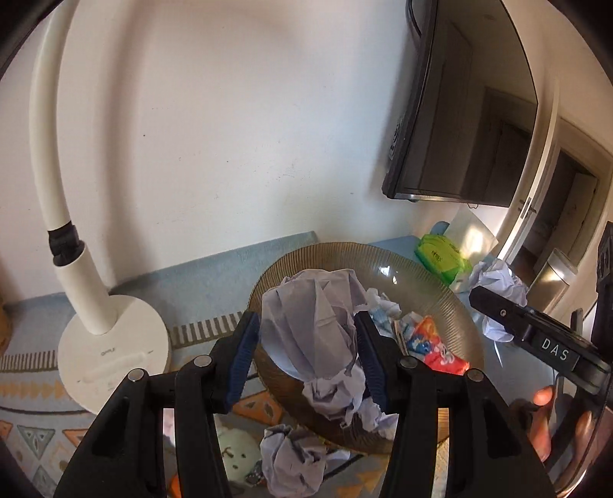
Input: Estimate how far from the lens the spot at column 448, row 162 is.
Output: Around 28.9 cm.
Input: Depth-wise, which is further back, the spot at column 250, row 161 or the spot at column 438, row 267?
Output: The spot at column 438, row 267.
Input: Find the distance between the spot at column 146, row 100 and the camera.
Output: Around 15.6 cm.
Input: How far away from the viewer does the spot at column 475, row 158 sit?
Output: Around 33.1 cm.
